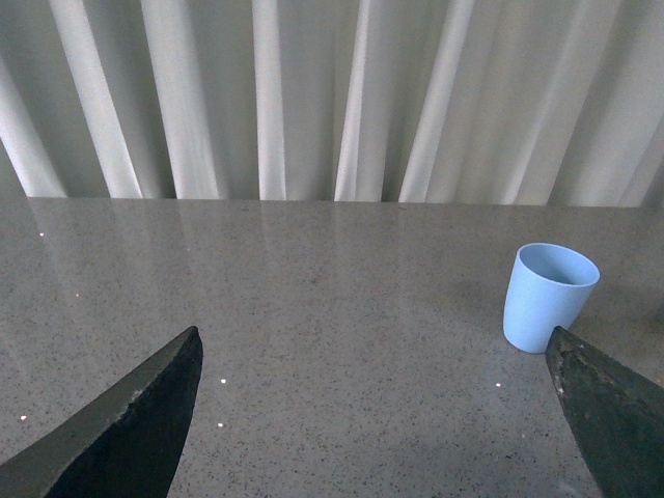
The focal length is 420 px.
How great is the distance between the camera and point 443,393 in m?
0.394

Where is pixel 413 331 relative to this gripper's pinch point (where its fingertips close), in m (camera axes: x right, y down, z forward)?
(0.083, 0.065, 0.365)

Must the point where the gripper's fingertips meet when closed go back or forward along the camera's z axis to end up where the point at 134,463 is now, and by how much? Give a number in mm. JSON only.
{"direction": "back", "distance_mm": 30}

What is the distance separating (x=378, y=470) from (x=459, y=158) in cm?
53.3

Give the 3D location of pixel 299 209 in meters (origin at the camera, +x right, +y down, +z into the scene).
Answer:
(-0.057, -0.080, 0.728)

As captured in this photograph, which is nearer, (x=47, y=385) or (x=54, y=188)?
(x=47, y=385)

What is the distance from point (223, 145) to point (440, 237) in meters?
0.392

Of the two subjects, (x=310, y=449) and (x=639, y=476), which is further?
(x=310, y=449)

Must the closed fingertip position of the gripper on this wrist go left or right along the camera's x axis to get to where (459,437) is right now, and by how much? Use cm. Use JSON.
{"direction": "right", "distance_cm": 10.1}

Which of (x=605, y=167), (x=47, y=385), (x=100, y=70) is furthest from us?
(x=605, y=167)

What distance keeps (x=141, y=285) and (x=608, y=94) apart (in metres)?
0.766

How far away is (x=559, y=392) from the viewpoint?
9.5 cm

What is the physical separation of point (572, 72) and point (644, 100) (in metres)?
0.136

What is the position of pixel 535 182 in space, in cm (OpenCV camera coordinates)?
(36.3, -12.9, 73.1)

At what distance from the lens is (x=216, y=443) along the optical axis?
34.5 centimetres

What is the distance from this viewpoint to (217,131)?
68.2 cm

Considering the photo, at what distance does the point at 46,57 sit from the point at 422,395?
724 mm

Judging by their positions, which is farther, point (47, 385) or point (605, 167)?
point (605, 167)

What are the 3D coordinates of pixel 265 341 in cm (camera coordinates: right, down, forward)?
(-7.2, 9.4, 44.8)

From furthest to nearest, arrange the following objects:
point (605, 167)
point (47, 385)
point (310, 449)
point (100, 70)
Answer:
point (605, 167), point (100, 70), point (47, 385), point (310, 449)

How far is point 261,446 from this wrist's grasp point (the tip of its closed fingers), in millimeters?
286

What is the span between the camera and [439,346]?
0.448m

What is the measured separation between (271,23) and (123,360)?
0.476m

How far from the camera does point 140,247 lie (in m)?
0.607

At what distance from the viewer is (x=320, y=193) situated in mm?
769

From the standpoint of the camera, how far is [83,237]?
2.054 feet

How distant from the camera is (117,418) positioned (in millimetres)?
68
